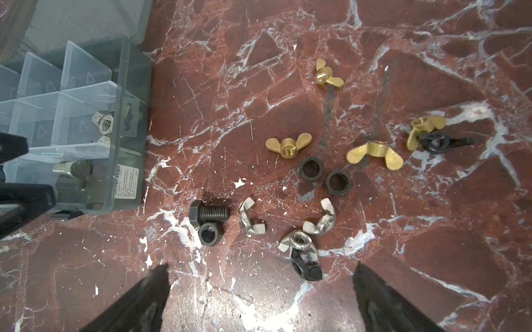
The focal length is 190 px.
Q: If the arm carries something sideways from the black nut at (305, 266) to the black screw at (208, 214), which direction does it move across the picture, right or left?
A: Left.
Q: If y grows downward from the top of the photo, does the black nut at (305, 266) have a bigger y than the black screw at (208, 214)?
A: Yes.
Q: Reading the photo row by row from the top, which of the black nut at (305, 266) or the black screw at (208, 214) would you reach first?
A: The black screw.
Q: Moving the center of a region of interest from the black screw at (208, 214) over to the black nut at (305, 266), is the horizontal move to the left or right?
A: Right.
